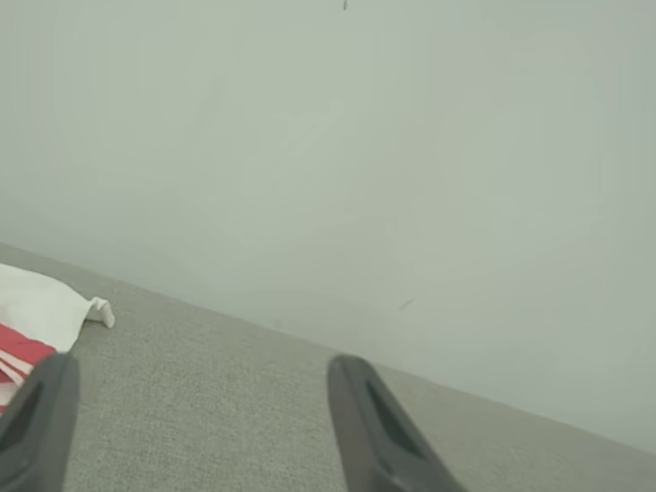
From the camera, the spot at pixel (173, 81) is more distant than the spot at pixel (44, 314) by 25.6cm.
From the camera, the spot at pixel (502, 296) is more distant than the spot at pixel (224, 27) by 13.1cm.
From the camera, the spot at pixel (588, 108) is more distant than the spot at pixel (67, 269) by 21.3cm.
The z-distance from the camera to the spot at pixel (27, 215) is 60.7cm.
The vector from the spot at pixel (173, 81) to the spot at pixel (67, 269) has a length of 22.4cm.
In the real scene, the spot at pixel (224, 27) and the spot at pixel (44, 314) are separated by 34.9cm, point to point.
Going straight from the spot at pixel (588, 108) to the spot at pixel (27, 215) covers 55.3cm.
